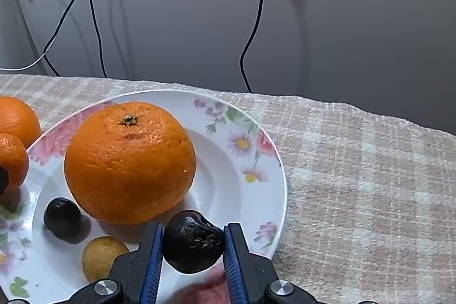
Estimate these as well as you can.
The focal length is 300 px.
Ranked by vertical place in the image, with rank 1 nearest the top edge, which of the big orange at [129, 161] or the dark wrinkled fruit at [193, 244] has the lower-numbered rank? the big orange
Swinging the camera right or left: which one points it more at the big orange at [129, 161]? left
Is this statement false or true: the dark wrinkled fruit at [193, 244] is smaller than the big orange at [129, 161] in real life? true
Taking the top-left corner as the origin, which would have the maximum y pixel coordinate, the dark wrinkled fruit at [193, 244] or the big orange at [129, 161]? the dark wrinkled fruit
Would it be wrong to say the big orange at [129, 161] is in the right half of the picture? yes
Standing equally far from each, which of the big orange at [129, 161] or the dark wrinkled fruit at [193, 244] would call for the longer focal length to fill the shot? the dark wrinkled fruit
